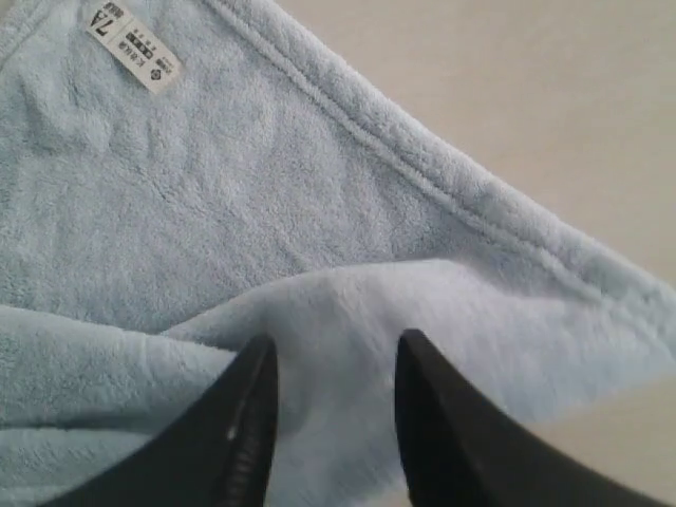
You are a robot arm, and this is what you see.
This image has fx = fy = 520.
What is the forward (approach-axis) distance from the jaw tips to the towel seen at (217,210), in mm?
117mm
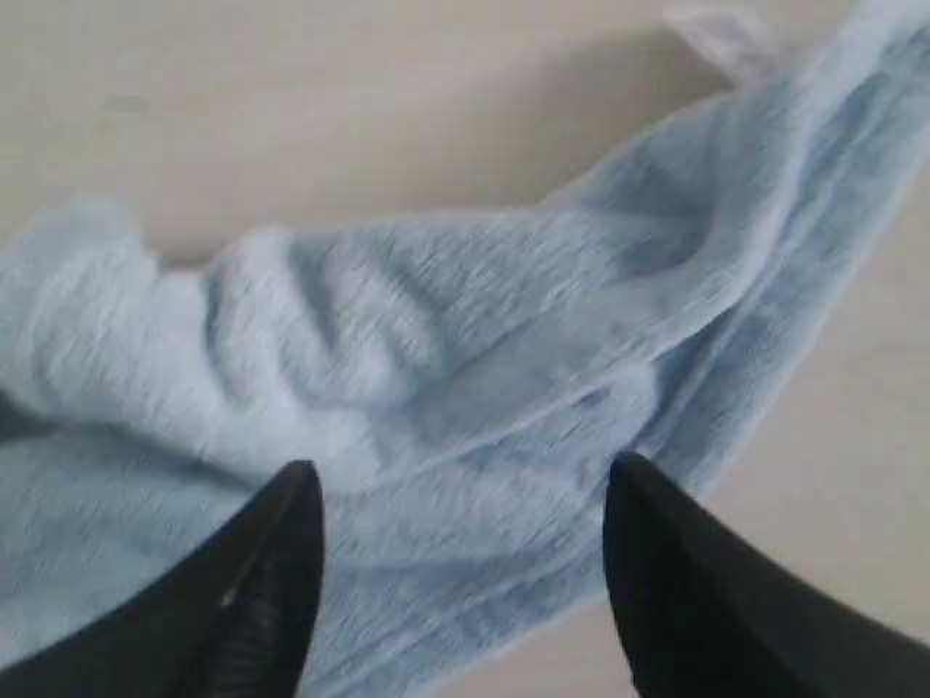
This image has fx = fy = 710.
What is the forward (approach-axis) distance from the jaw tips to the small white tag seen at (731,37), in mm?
122mm
